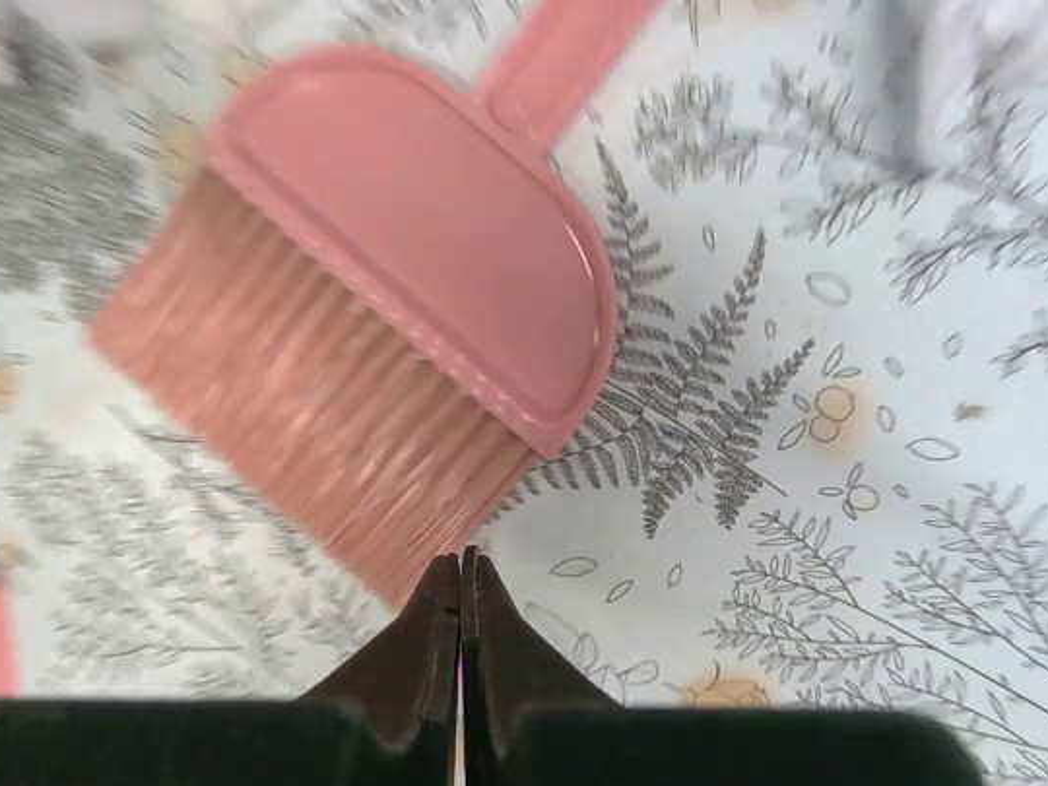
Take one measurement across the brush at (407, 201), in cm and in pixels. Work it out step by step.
Physical size ≈ 11.6 cm
Endpoints: (262, 73), (604, 375)
Size in the image = √((604 − 262)² + (375 − 73)²) = 456 px
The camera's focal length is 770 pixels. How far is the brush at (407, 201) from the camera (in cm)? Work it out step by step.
Depth = focal length × physical size ÷ size in the image = 770 × 11.6 ÷ 456 = 19.6 cm
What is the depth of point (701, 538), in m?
0.194
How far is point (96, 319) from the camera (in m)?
0.220
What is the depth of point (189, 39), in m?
0.195
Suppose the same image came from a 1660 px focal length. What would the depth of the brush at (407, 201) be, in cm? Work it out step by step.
Depth = focal length × physical size ÷ size in the image = 1660 × 11.6 ÷ 456 = 42.2 cm
